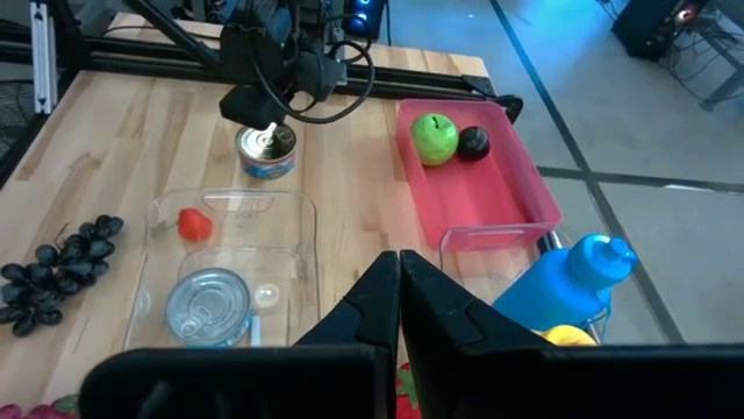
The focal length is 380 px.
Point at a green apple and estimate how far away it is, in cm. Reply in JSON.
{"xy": [433, 129], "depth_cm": 57.6}
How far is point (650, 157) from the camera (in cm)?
227.1
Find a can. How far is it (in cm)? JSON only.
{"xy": [267, 146], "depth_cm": 53.2}
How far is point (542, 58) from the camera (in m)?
2.801
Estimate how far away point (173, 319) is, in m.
0.381
